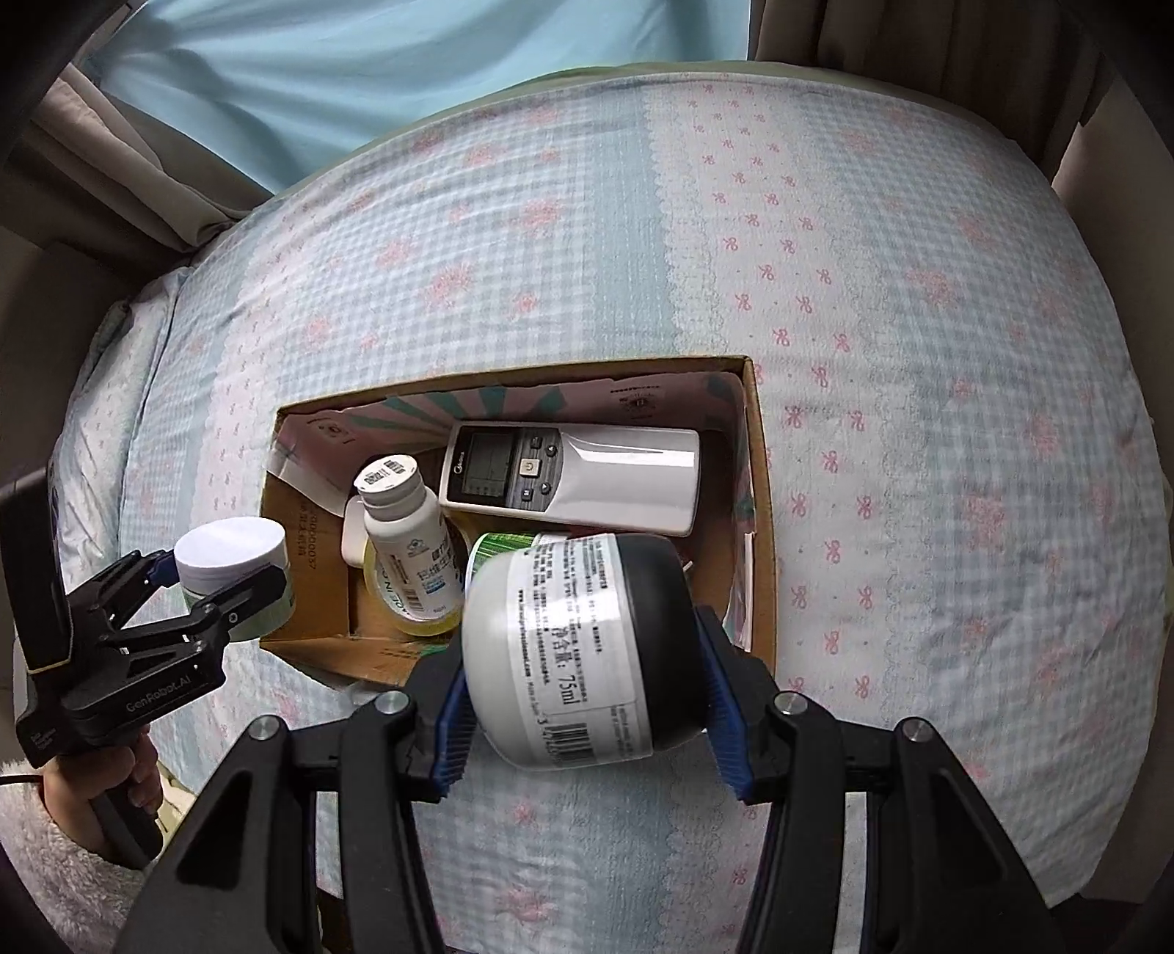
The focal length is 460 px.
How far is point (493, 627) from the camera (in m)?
0.089
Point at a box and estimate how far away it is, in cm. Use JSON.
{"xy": [340, 630], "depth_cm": 31.2}
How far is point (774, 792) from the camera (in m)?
0.063
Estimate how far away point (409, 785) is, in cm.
6.4
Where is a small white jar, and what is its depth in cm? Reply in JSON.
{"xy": [221, 551], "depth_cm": 17.8}
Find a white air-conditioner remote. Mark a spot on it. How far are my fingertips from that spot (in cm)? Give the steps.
Where the fingertips would meet: pixel (593, 628), depth ≈ 12.9 cm
White air-conditioner remote: pixel (596, 475), depth ≈ 24.8 cm
Forward = object depth - fingertip depth = 24.8 - 12.9 = 11.9 cm
Right of the fingertips ≈ 0.3 cm
Down from the fingertips ≈ -5.2 cm
Distance = √(forward² + right² + down²) = √(11.9² + 0.3² + (-5.2)²) = 13.0 cm
